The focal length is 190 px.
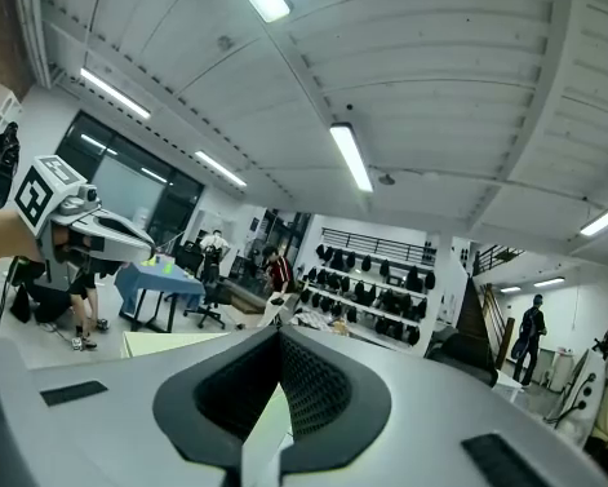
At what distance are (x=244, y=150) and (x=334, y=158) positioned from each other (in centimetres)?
162.2

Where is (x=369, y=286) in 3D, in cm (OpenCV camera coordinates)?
(104.9, 68.2, 304.5)

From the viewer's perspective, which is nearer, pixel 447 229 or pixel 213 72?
pixel 213 72

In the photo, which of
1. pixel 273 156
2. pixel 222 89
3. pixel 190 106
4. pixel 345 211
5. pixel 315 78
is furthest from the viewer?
pixel 345 211

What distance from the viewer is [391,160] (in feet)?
7.529

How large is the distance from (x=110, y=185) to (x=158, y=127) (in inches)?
64.78

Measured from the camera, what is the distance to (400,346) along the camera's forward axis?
263.5 centimetres

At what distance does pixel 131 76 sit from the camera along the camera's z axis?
1.379m

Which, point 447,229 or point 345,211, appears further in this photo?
point 345,211

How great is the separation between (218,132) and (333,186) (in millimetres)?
2220

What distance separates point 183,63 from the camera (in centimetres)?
141.2

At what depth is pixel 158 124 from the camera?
2.698 meters

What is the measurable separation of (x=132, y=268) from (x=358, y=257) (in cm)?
304.8

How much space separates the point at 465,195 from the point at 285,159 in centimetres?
281.6

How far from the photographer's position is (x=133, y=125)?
273.2 centimetres

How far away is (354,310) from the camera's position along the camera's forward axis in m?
2.969

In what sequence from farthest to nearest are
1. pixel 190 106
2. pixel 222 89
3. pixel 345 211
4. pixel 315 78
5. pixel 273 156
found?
pixel 345 211 → pixel 273 156 → pixel 190 106 → pixel 222 89 → pixel 315 78

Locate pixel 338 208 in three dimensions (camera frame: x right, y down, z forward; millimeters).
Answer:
(774, -760, 4239)

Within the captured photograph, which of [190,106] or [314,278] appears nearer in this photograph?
[190,106]

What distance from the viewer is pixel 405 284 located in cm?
281.2

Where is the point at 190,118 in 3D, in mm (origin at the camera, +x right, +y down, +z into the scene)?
(-1640, -1831, 2239)

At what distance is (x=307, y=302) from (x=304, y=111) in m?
2.891

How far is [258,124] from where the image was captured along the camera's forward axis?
2.326m
